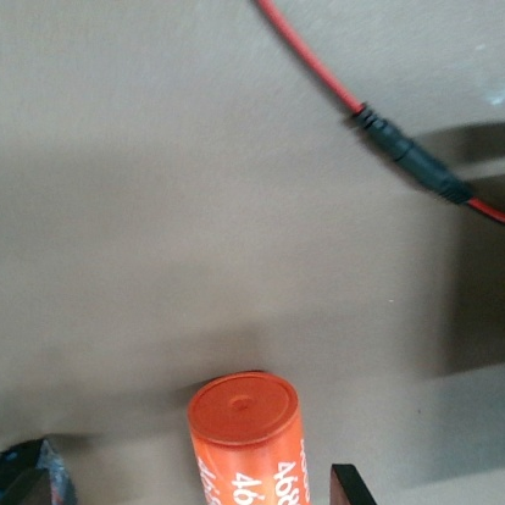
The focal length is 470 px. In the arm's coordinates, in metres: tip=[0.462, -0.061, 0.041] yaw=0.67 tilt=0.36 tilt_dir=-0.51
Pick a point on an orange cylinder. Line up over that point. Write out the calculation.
Orange cylinder: pixel (245, 415)
Going straight down, the gripper lands at: (187, 424)
Offset right in the image ≈ 0.023 m
Offset up in the image ≈ 0.003 m
Image right, in the arm's axes = (cos(yaw), sin(yaw)) = (cos(0.67), sin(0.67)) = (0.784, 0.621)
Image up, in the arm's axes = (-sin(yaw), cos(yaw)) = (-0.621, 0.784)
Move = offset right × image right + offset up × image up = 0.023 × (0.784, 0.621) + 0.003 × (-0.621, 0.784) = (0.016, 0.017) m
New position = tip + move = (0.462, -0.061) + (0.016, 0.017) = (0.478, -0.044) m
Length of the move = √(0.016² + 0.017²) = 0.023 m
Already lined up (within 0.02 m)? 0.023 ≥ 0.02, so no
